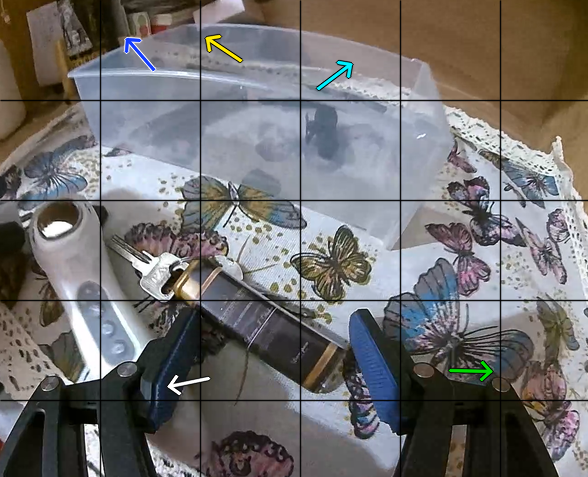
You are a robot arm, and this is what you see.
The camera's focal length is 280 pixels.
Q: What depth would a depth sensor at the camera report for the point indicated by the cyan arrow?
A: 22.6 cm
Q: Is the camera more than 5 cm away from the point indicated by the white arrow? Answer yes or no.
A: Yes
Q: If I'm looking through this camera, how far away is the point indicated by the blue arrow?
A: 25.7 cm
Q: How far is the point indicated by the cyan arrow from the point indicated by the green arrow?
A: 26.3 cm
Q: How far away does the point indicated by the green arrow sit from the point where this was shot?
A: 10.4 cm
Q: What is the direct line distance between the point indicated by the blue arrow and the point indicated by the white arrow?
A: 40.8 cm
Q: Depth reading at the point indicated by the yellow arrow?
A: 24.1 cm
